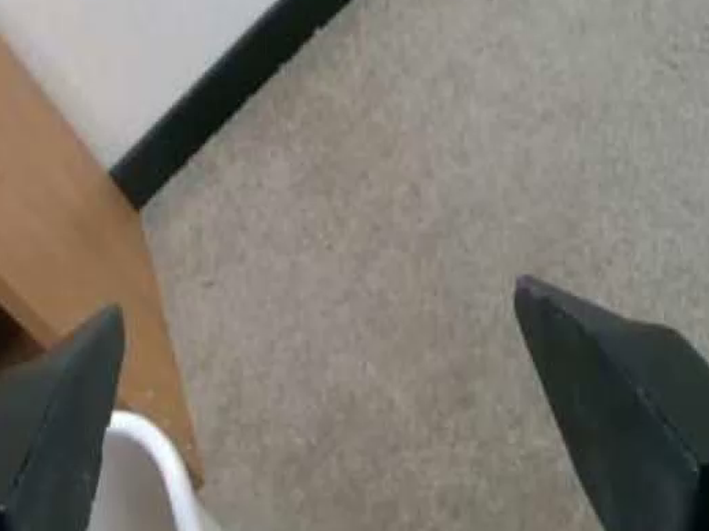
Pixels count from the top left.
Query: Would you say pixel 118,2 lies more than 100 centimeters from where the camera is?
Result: no
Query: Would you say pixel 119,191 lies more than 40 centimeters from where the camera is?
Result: yes
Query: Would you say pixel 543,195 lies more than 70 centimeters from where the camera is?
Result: no
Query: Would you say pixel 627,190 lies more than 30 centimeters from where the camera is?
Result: yes
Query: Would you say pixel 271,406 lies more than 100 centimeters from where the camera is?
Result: no
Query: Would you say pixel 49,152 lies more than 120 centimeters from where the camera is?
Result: no
